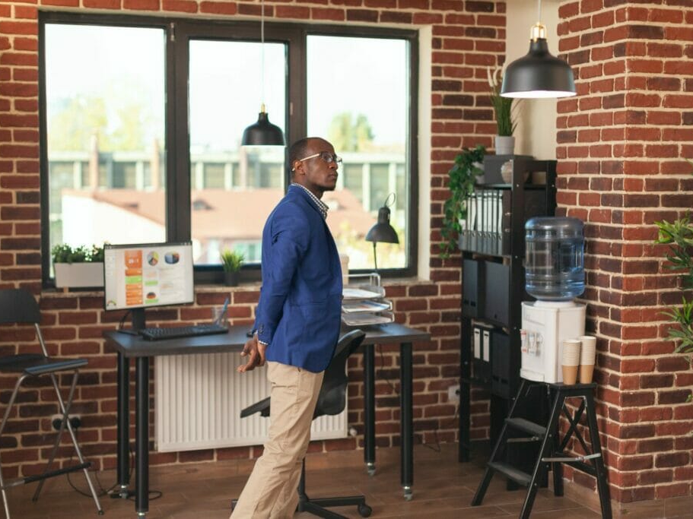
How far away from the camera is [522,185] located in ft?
16.7

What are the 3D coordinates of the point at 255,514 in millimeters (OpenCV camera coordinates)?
(-378, 1059, 4069)

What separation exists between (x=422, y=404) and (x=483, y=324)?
64cm

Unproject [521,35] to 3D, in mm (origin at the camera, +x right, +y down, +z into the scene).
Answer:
(1021, -1310, 5754)

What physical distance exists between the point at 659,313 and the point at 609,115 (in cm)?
98

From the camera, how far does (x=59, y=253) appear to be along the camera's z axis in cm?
519

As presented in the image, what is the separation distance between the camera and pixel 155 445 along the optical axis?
17.8 ft

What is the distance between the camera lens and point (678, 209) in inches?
186

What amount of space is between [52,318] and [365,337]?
1.69m

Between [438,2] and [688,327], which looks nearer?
[688,327]

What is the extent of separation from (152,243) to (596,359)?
232 cm

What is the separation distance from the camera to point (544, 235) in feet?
16.2

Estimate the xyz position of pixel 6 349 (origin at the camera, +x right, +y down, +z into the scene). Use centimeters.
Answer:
(-178, 47, 512)

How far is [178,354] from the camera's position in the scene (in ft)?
15.3

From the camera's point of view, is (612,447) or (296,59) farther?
(296,59)

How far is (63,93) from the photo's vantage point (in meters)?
5.33

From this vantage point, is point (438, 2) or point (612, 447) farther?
point (438, 2)

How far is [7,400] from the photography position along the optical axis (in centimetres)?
514

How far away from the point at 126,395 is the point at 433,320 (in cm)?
189

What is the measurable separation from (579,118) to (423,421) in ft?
6.77

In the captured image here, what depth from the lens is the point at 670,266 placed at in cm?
471
